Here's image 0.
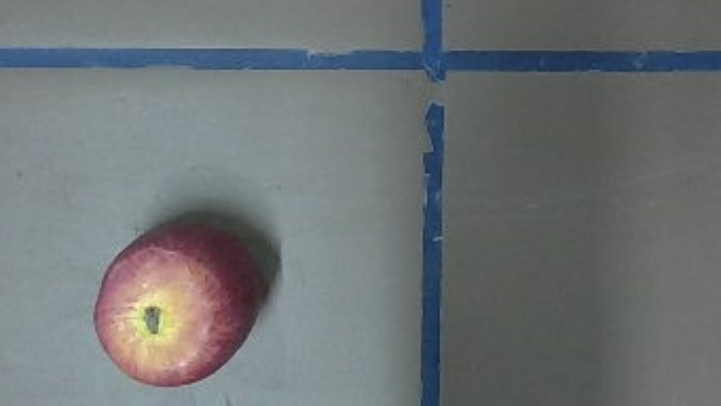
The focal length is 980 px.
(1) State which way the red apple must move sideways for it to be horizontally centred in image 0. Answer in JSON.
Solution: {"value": "right"}
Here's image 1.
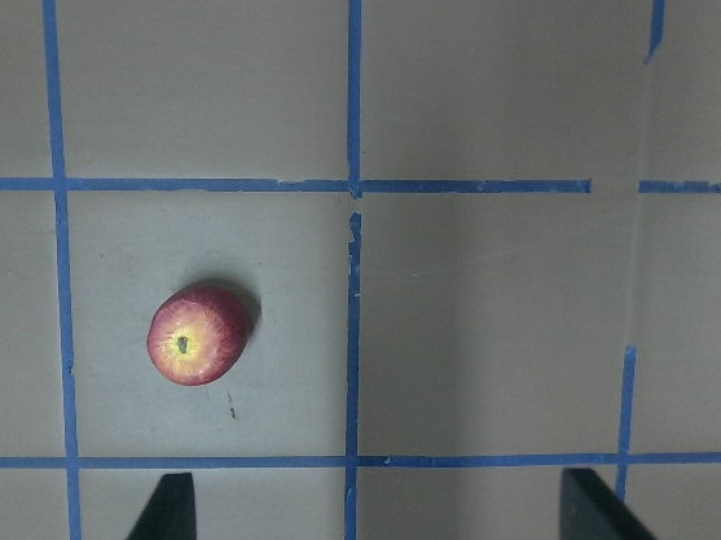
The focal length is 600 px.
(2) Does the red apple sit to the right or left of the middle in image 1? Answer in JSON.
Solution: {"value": "left"}
